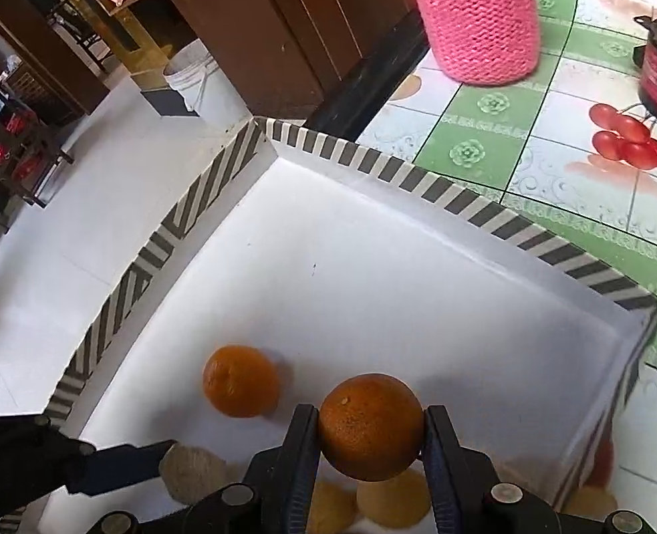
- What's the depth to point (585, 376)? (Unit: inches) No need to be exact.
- 6 inches
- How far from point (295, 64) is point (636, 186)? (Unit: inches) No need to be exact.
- 51 inches
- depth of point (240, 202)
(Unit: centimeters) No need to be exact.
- 24 centimeters
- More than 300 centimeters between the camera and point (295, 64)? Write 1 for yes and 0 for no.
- 0
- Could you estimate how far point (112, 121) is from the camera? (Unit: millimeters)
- 2461 millimeters
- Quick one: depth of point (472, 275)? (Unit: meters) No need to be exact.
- 0.18 meters
